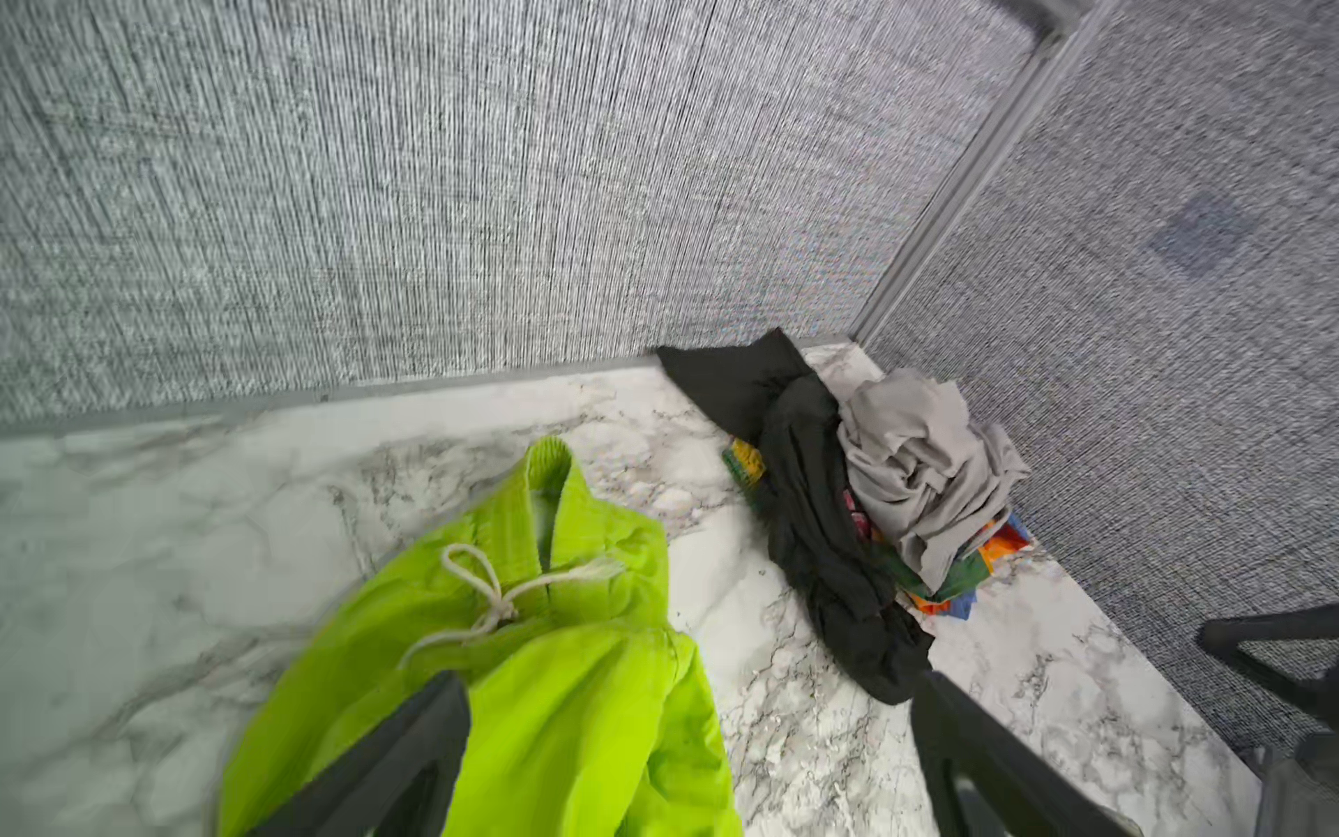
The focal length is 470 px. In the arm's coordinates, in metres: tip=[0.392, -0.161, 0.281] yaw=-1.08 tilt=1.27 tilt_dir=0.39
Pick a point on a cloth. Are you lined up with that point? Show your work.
Cloth: pixel (597, 748)
Where the gripper would land if lowered vertically: (563, 820)
Gap right in the image ≈ 0.011 m
Gap up in the image ≈ 0.025 m
Image right, in the arm's axes = (cos(yaw), sin(yaw)) = (cos(-1.08), sin(-1.08)) = (0.471, -0.882)
Image up, in the arm's axes = (-sin(yaw), cos(yaw)) = (0.882, 0.471)
Move = gap right * image right + gap up * image up = 0.011 * (0.471, -0.882) + 0.025 * (0.882, 0.471) = (0.027, 0.002) m
New position = tip + move = (0.392, -0.161) + (0.027, 0.002) = (0.419, -0.159) m
Length of the move = sqrt(0.027^2 + 0.002^2) = 0.027 m
Lined up (within 0.02 m)? 0.027 >= 0.02, so no
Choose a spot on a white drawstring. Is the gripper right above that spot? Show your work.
White drawstring: pixel (602, 568)
Where the gripper would land if lowered vertically: (563, 820)
Gap right in the image ≈ 0.014 m
Gap up in the image ≈ 0.151 m
Image right, in the arm's axes = (cos(yaw), sin(yaw)) = (cos(-1.08), sin(-1.08)) = (0.471, -0.882)
Image up, in the arm's axes = (-sin(yaw), cos(yaw)) = (0.882, 0.471)
Move = gap right * image right + gap up * image up = 0.014 * (0.471, -0.882) + 0.151 * (0.882, 0.471) = (0.140, 0.059) m
New position = tip + move = (0.392, -0.161) + (0.140, 0.059) = (0.532, -0.102) m
Length of the move = sqrt(0.140^2 + 0.059^2) = 0.152 m
Lined up (within 0.02 m)? 0.152 >= 0.02, so no
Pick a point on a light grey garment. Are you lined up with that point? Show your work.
Light grey garment: pixel (932, 472)
Where the gripper would land if lowered vertically: (563, 820)
Gap right in the image ≈ 0.316 m
Gap up in the image ≈ 0.267 m
Image right, in the arm's axes = (cos(yaw), sin(yaw)) = (cos(-1.08), sin(-1.08)) = (0.471, -0.882)
Image up, in the arm's axes = (-sin(yaw), cos(yaw)) = (0.882, 0.471)
Move = gap right * image right + gap up * image up = 0.316 * (0.471, -0.882) + 0.267 * (0.882, 0.471) = (0.384, -0.153) m
New position = tip + move = (0.392, -0.161) + (0.384, -0.153) = (0.776, -0.314) m
Length of the move = sqrt(0.384^2 + (-0.153)^2) = 0.413 m
Lined up (within 0.02 m)? 0.413 >= 0.02, so no
